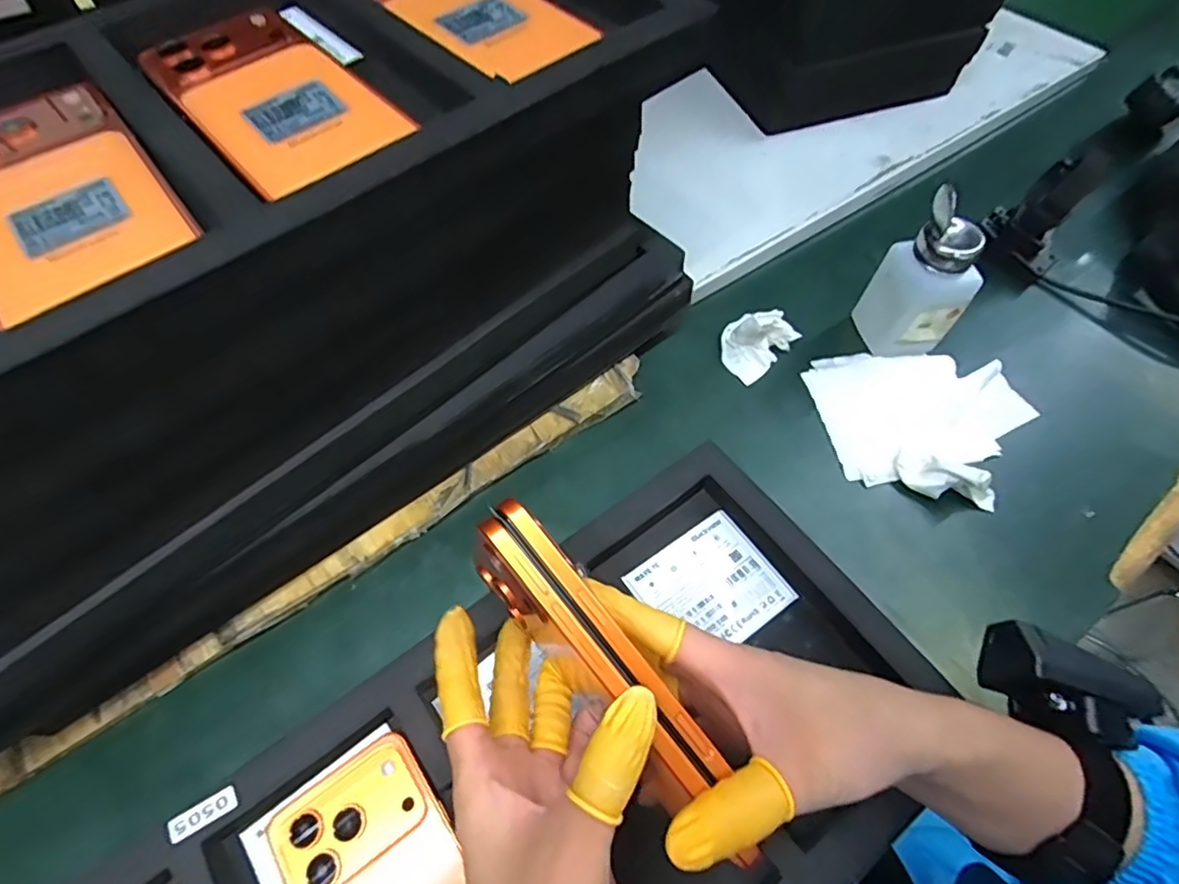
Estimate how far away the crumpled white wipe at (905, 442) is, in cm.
42.4
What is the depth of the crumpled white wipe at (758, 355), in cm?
45.8
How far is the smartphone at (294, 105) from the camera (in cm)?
28.4
